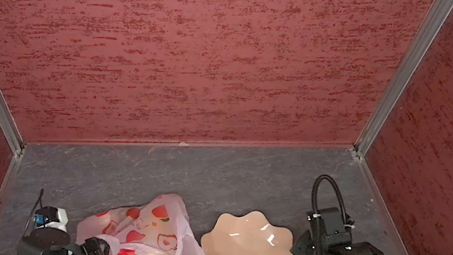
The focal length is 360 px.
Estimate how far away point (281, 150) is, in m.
1.23
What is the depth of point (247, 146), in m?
1.25
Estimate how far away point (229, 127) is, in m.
1.22
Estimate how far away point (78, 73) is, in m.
1.05
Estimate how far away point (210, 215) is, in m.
1.06
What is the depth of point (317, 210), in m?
0.70
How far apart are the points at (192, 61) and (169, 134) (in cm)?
29.7
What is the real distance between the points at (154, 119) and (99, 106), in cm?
18.0
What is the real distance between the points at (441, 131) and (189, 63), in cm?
67.8
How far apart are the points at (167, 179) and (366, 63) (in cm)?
67.1
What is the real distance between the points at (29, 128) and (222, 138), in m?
0.66
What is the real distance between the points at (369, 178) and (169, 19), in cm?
84.1
